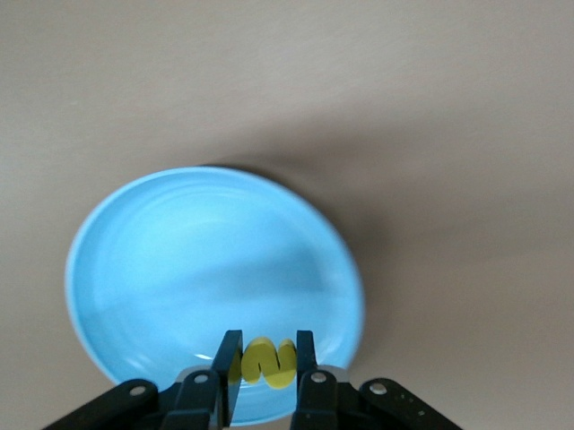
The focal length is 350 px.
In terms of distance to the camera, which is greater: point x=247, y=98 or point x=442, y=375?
point x=442, y=375
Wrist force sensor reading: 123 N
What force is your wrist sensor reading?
My wrist force sensor reads 123 N.
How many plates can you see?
One
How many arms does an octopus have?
Eight
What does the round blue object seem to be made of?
Plastic, it seems
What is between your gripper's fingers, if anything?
A small, wavy yellow object
